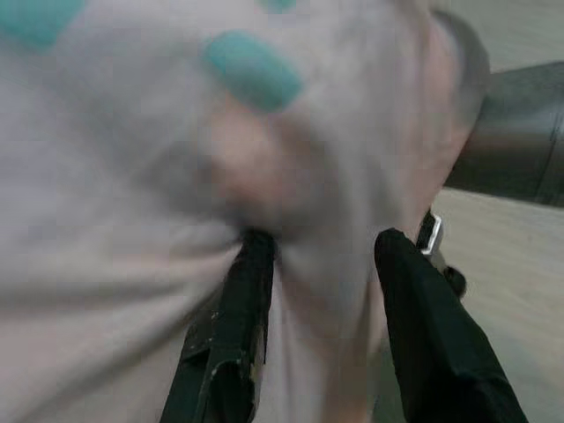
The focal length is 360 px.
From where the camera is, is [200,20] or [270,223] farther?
[270,223]

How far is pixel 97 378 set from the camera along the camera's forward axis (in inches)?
2.86

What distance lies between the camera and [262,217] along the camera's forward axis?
0.09m

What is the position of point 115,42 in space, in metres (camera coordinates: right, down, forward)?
(-0.032, -0.032, 0.067)

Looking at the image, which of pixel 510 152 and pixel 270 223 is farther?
pixel 510 152

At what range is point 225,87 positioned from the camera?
0.08 metres

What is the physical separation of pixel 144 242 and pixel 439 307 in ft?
0.21

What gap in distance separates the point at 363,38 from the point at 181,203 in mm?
66

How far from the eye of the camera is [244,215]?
0.09m

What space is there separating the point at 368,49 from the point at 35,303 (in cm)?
10.0

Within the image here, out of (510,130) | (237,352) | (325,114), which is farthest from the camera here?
(510,130)

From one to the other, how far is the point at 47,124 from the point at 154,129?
0.02 meters

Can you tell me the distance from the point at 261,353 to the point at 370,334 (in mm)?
46

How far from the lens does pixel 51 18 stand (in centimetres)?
6.4

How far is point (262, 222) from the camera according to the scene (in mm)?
95

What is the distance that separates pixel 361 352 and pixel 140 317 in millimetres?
64

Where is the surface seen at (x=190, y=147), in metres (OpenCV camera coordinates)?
(-0.021, -0.014, 0.079)

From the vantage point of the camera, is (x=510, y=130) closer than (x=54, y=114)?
No

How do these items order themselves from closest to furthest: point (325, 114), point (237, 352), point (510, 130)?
point (237, 352), point (325, 114), point (510, 130)

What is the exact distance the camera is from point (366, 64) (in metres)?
0.10

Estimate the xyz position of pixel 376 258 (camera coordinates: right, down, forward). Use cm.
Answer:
(2.5, 1.3, 9.7)

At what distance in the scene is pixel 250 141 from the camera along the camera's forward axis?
0.273ft

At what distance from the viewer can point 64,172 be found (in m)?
0.07
